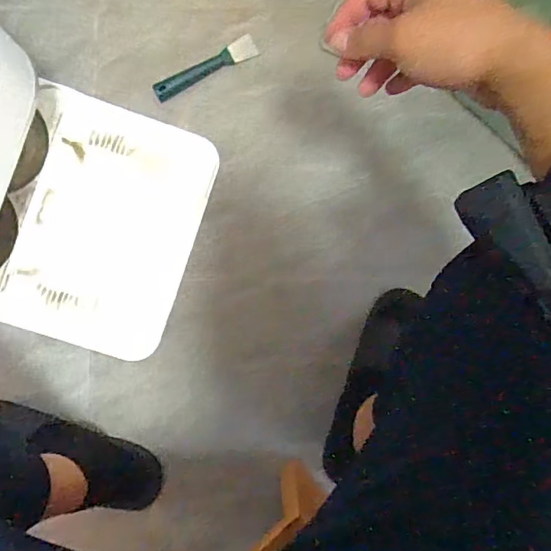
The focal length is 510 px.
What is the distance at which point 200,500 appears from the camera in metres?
0.731

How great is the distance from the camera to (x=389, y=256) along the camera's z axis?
2.445 ft

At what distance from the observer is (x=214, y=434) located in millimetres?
747

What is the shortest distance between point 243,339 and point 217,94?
0.360 meters

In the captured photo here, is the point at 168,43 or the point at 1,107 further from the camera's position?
the point at 168,43

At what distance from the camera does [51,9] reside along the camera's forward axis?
76.1 centimetres

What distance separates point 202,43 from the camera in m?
0.767

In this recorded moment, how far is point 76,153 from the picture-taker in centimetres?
72.9

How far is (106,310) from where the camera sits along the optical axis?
0.734 metres

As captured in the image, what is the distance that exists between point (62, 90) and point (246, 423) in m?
0.543

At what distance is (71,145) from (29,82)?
15.4cm

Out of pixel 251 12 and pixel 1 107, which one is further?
pixel 251 12

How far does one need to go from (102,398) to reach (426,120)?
596 mm

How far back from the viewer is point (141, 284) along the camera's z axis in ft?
2.416

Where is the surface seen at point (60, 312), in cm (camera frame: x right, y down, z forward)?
(-30.4, 5.2, 72.8)

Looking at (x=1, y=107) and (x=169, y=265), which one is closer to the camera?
(x=1, y=107)

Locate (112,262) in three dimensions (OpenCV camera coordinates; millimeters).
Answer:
(-233, -19, 736)

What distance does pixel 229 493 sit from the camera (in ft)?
2.408

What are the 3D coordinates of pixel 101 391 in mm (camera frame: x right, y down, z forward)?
(-248, 164, 730)

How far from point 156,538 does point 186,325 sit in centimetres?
29.8

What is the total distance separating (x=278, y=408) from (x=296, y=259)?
8.59 inches
